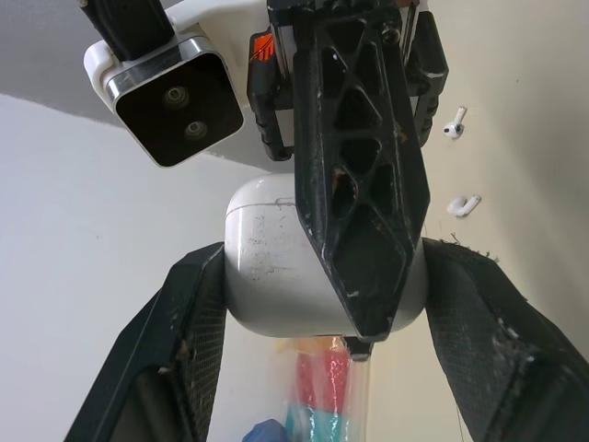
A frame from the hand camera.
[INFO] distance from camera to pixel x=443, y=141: 38 cm
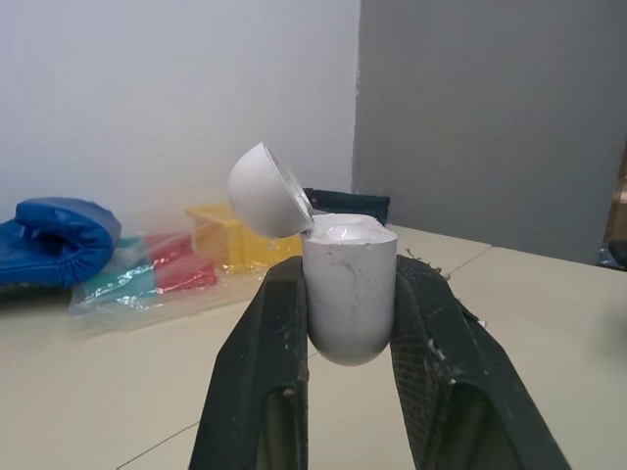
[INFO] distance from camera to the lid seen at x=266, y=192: 8 cm
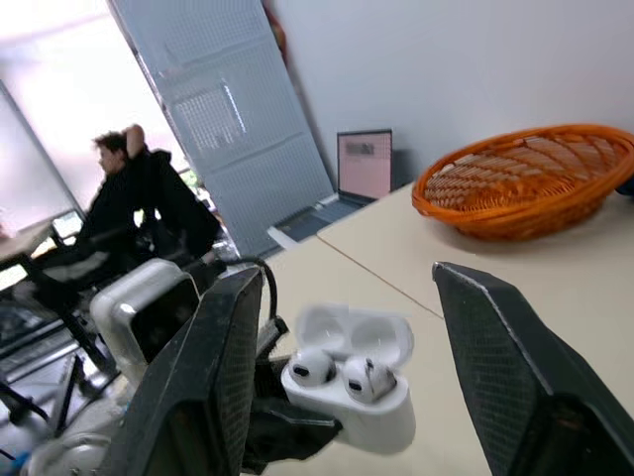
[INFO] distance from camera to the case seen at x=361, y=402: 15 cm
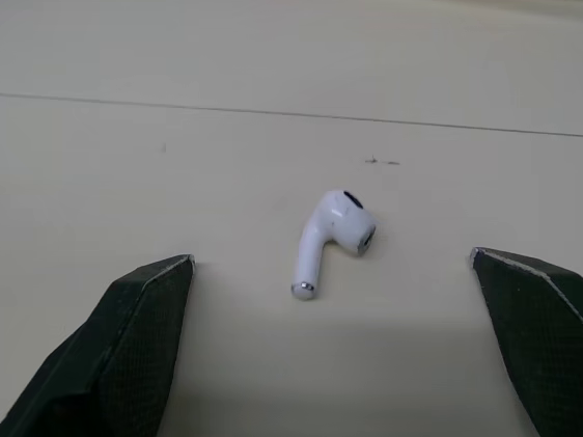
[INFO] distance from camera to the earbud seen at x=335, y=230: 10 cm
